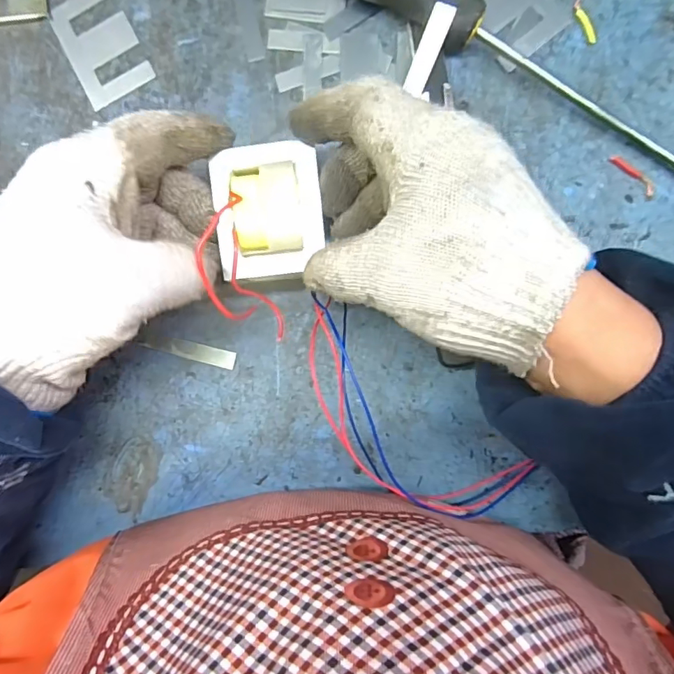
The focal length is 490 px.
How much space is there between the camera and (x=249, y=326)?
1.012ft

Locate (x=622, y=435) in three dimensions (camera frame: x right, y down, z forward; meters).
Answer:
(0.109, 0.039, 0.200)

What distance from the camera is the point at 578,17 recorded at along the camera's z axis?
0.308m

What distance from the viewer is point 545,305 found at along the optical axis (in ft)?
0.626

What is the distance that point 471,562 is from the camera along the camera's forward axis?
196mm

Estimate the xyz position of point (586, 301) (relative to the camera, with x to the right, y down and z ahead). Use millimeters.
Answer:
(95, -13, 201)

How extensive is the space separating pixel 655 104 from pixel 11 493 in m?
0.400

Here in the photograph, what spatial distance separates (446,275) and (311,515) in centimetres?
12.5

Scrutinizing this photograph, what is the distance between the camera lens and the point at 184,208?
25.4cm

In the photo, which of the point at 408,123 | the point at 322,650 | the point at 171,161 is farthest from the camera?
the point at 171,161

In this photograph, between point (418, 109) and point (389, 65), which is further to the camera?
point (389, 65)

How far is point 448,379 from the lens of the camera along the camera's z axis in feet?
1.024

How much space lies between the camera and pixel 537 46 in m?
0.309

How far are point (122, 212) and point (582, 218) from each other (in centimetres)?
25.9

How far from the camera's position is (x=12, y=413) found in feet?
0.584

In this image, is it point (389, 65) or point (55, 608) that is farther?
point (389, 65)

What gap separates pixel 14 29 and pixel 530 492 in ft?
1.413

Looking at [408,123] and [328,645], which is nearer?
[328,645]

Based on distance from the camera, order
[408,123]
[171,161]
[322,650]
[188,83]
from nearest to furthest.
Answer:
[322,650] < [408,123] < [171,161] < [188,83]

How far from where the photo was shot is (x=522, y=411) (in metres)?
0.221

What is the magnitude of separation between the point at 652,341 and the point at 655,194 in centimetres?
14.7

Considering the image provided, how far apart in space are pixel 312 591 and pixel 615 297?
16.5 cm

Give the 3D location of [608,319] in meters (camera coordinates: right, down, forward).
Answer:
(0.105, -0.006, 0.204)
